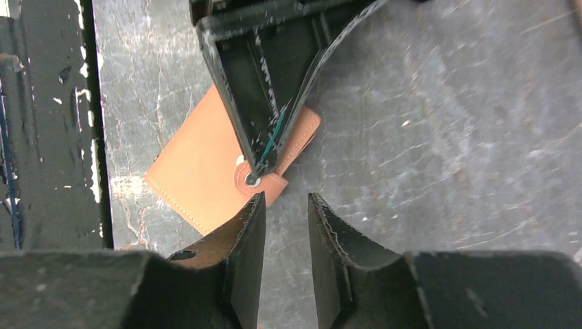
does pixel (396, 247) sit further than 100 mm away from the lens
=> Yes
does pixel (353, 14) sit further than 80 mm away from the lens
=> Yes
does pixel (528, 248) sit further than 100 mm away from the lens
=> Yes
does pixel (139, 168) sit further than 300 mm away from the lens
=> No
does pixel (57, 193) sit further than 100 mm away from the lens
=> Yes
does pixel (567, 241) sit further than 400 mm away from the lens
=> No
